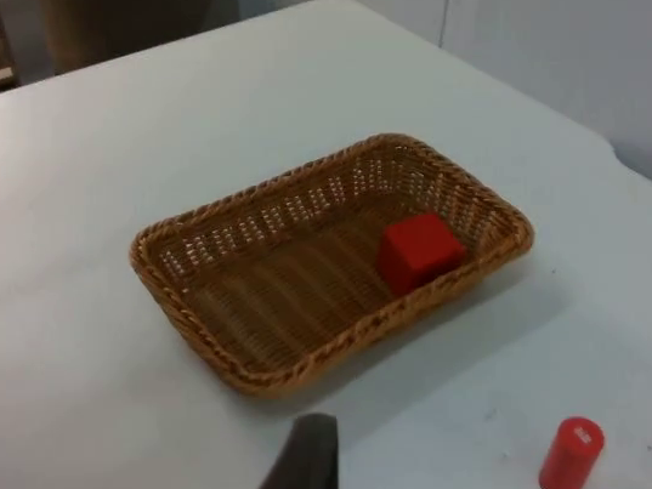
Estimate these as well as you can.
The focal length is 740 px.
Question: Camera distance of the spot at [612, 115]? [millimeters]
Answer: About 803 millimeters.

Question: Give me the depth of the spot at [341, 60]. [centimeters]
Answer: 94.0 centimeters or so.

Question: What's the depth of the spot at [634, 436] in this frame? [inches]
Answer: 20.9 inches.

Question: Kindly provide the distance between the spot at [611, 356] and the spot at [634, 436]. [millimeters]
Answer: About 74 millimeters apart.

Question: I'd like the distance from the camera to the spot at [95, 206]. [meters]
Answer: The depth is 0.712 meters.

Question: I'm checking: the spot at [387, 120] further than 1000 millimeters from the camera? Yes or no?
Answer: No

